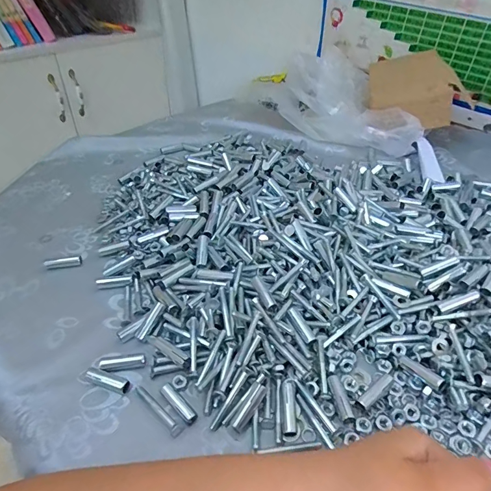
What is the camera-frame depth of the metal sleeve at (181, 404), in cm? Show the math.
Opposite edges: (163, 385), (194, 421)
True size across the view ≈ 4.0 cm
Size in pixels = √((194 − 163)² + (421 − 385)²) = 48 px
Focal length ≈ 380 px
Depth = focal length × true size / size in pixels = 380 × 4.0 / 48 = 31.7 cm
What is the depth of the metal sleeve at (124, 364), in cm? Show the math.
Opposite edges: (97, 367), (146, 361)
True size across the view ≈ 4.5 cm
Size in pixels = √((146 − 97)² + (367 − 361)²) = 49 px
Depth = focal length × true size / size in pixels = 380 × 4.5 / 49 = 34.9 cm
